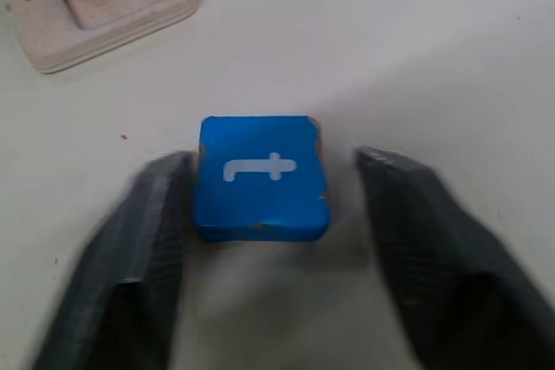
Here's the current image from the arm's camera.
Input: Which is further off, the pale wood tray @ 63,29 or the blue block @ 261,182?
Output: the pale wood tray
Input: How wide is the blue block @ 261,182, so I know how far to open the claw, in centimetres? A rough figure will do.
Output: 3 cm
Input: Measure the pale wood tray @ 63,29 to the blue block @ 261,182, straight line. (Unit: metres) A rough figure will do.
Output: 0.09 m
